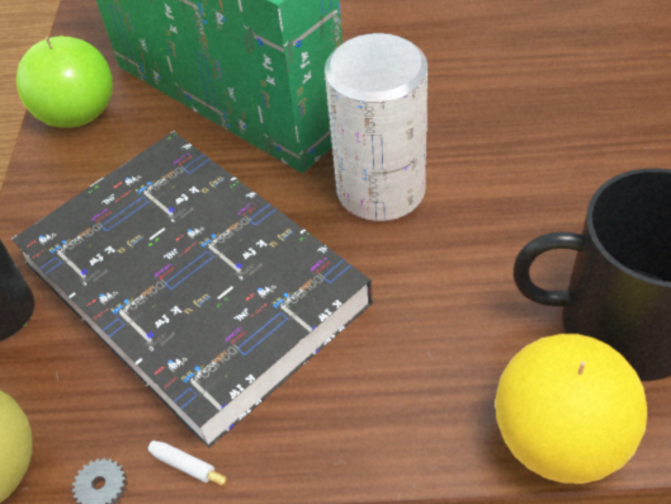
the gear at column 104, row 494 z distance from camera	49.0 cm.
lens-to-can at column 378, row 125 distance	53.3 cm.
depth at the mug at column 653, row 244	54.0 cm.
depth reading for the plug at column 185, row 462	49.6 cm.
